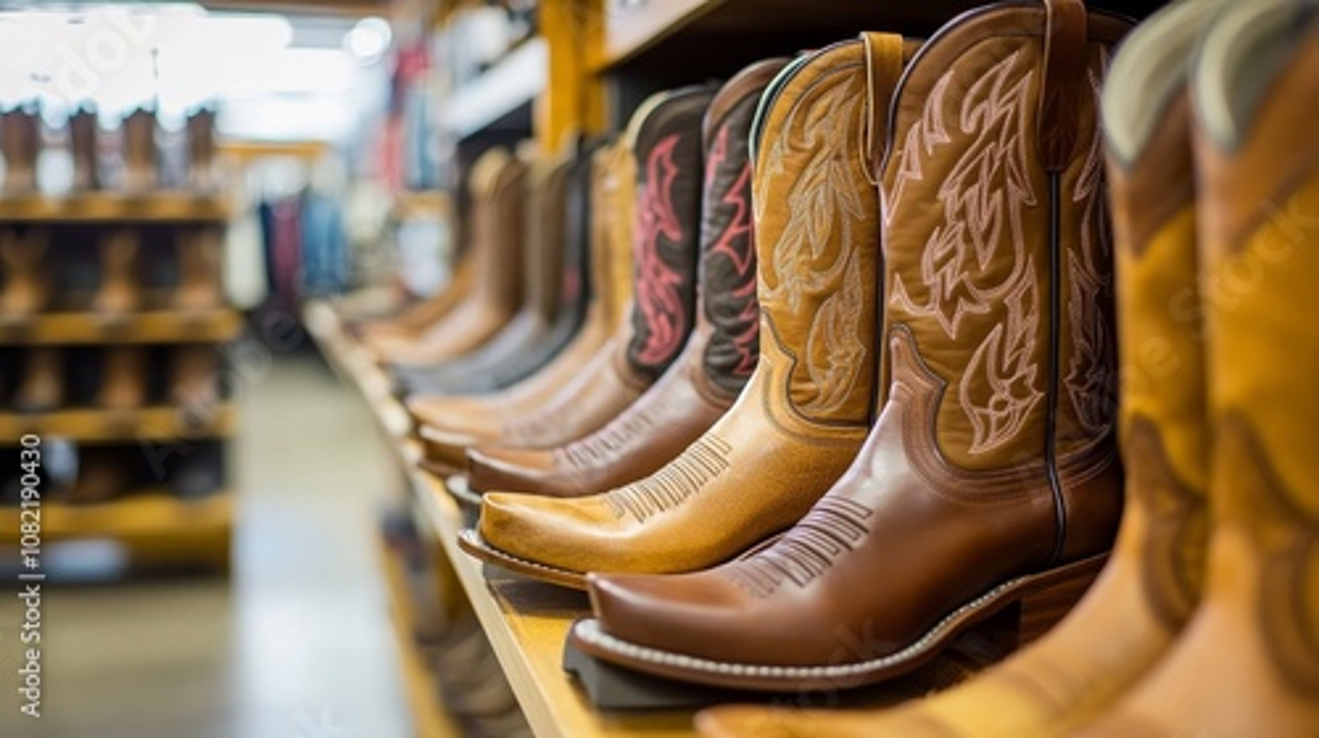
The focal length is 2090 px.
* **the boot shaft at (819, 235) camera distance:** 116.8 centimeters.
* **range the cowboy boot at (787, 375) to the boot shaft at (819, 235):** 8.0 centimeters.
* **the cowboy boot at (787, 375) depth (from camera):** 117.5 centimeters.
